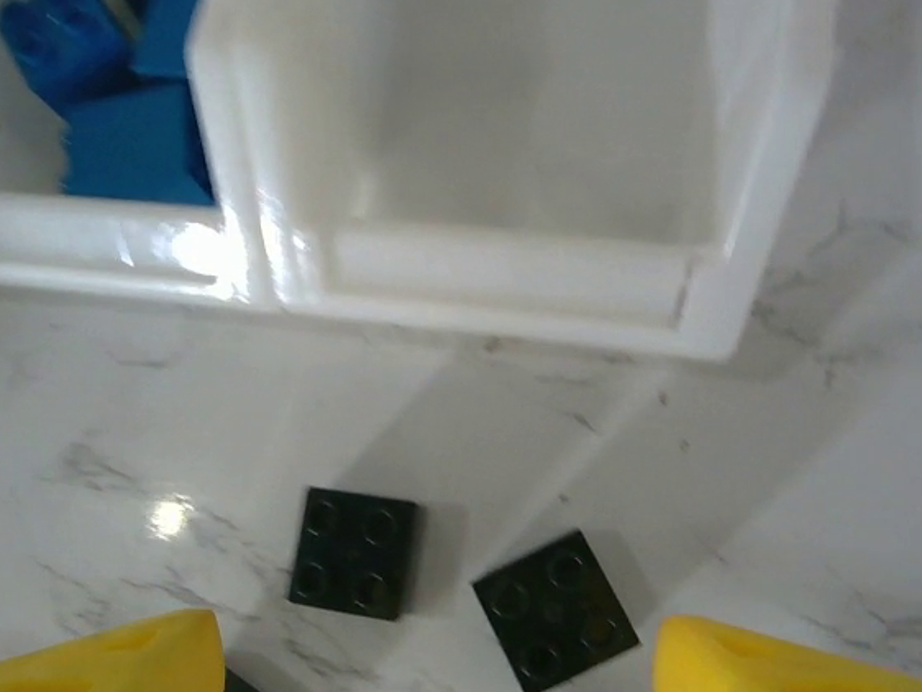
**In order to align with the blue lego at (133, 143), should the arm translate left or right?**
Left

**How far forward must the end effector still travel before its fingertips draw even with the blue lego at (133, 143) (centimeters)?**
13 cm

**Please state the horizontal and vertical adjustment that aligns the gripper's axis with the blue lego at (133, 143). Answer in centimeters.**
9 cm left / 6 cm up

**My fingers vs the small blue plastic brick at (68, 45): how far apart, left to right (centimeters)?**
11 cm left

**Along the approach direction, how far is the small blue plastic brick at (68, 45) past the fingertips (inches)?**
6 in

